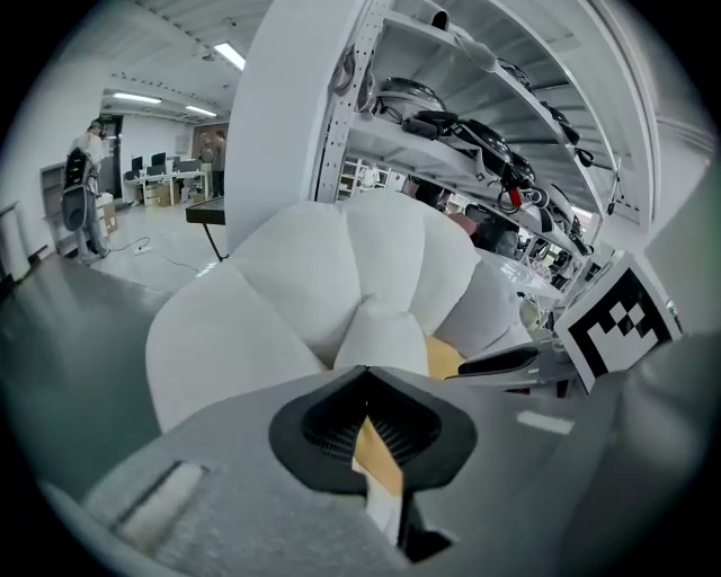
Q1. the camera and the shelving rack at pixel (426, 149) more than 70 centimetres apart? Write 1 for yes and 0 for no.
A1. 0

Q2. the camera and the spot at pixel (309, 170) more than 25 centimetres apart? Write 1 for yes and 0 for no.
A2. 1

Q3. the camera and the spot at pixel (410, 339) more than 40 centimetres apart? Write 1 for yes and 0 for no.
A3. 0

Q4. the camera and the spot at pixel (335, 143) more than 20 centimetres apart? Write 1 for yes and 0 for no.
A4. 1

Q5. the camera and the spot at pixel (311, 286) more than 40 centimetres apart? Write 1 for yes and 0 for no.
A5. 0

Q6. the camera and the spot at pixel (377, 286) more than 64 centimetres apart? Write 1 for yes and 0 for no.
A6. 0

